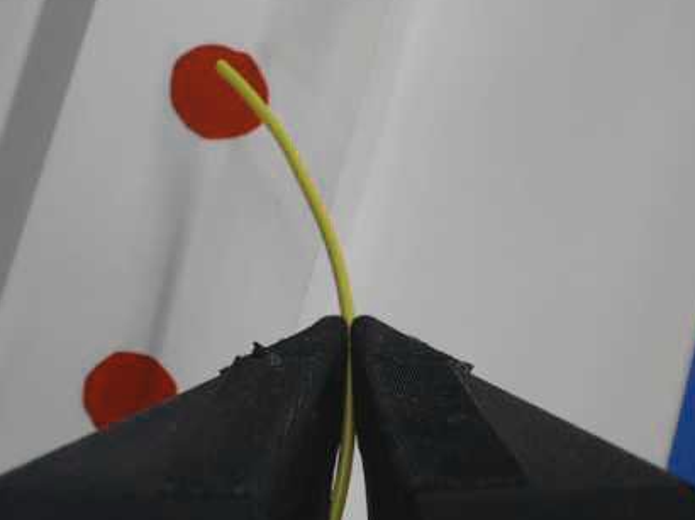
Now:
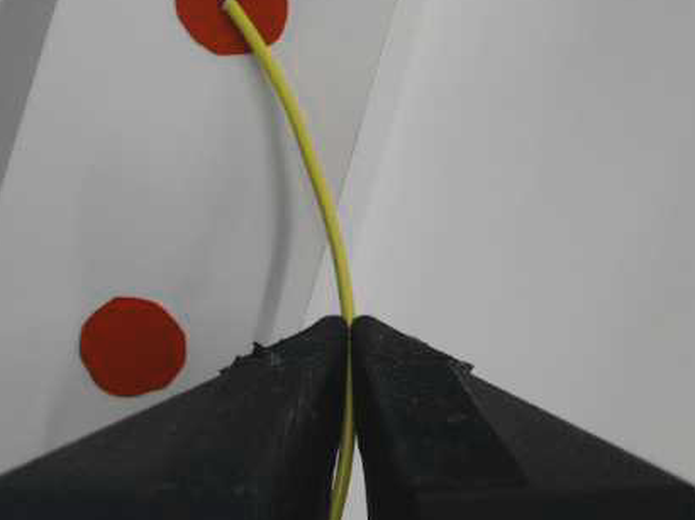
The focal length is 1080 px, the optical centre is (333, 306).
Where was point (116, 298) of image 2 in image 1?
[115, 353]
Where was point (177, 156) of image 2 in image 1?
[170, 228]
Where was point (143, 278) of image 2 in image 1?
[140, 336]
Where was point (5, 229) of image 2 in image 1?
[19, 293]
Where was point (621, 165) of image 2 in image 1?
[568, 233]
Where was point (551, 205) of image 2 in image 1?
[506, 270]
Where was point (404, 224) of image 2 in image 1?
[373, 287]
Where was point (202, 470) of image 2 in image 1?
on the gripper
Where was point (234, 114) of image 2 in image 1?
[221, 191]
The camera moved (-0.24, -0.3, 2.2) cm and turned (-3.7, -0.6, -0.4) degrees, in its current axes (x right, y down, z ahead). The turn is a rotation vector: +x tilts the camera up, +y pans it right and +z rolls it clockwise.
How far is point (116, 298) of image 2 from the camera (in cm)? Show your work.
Same point in image 1: (115, 353)
Lens distortion: small
With the camera's turn undone = (115, 353) rotated by (3.7, 0.6, 0.4) degrees = (127, 282)
Shift in y = 282 - 298 = -16 px
Pixels from centre = 282 - 306 = -24 px
Depth = (focal length * move down - pixels from centre * move ahead) / shift = (1080 * (-0.3) - (-24) * 2.2) / (-16) = (-324 - (-52.8)) / (-16) = -271.2 / (-16) = 16.9 cm
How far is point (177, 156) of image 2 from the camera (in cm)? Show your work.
Same point in image 1: (170, 228)
Lens distortion: small
With the camera's turn undone = (170, 228) rotated by (3.7, 0.6, 0.4) degrees = (181, 157)
Shift in x = 181 - 177 = 4 px, too small to triangulate
Estimated depth ≈ 16.8 cm
